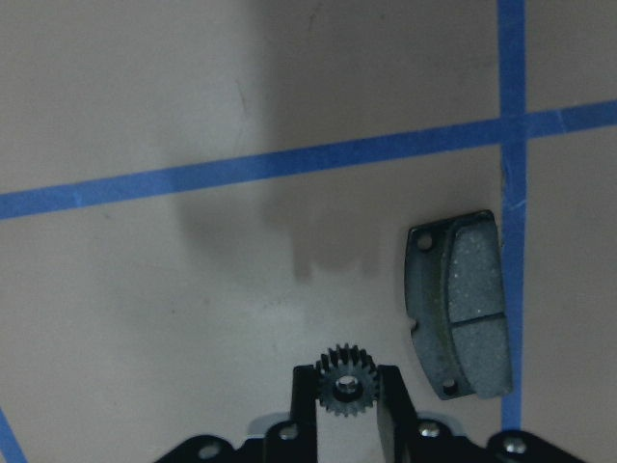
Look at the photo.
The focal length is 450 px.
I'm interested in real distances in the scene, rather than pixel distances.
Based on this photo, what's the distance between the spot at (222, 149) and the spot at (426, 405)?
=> ~15.4 cm
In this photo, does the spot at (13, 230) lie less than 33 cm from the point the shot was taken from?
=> yep
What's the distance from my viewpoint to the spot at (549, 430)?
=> 22.8 cm.
